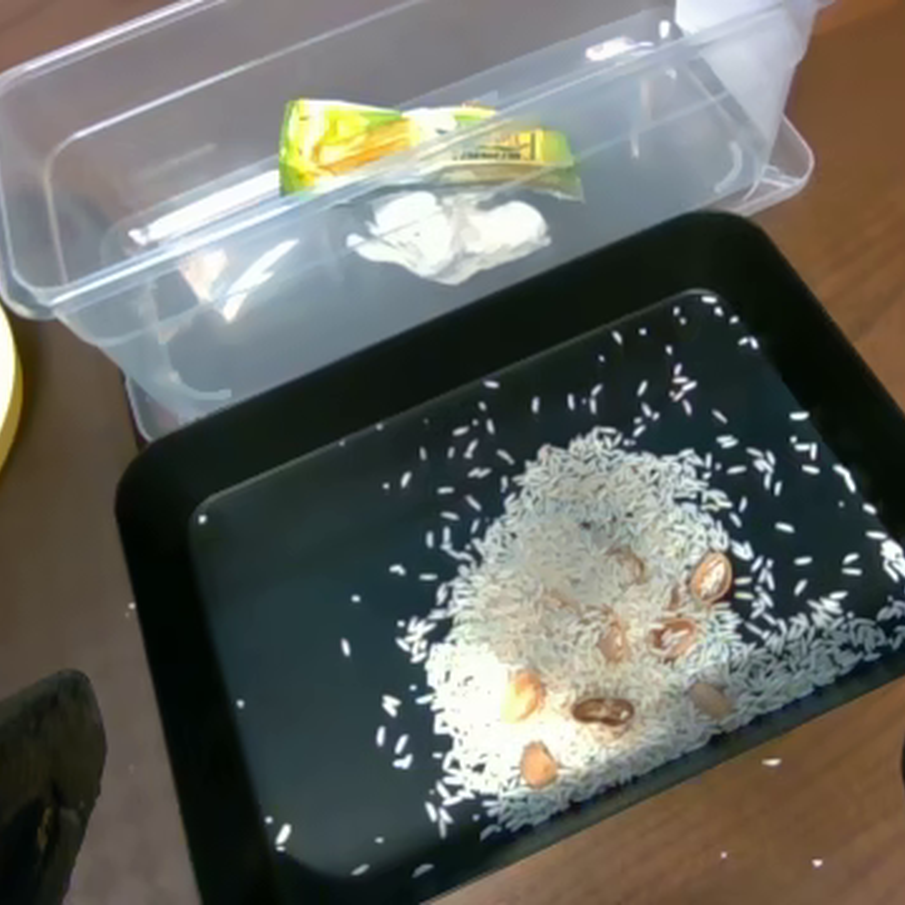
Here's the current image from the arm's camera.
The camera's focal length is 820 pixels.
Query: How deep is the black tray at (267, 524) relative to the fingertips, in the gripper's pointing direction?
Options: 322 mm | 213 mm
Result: 213 mm
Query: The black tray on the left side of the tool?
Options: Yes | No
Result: Yes
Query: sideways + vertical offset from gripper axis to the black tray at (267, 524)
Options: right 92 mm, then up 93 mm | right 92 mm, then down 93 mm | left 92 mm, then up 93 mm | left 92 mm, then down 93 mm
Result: left 92 mm, then down 93 mm
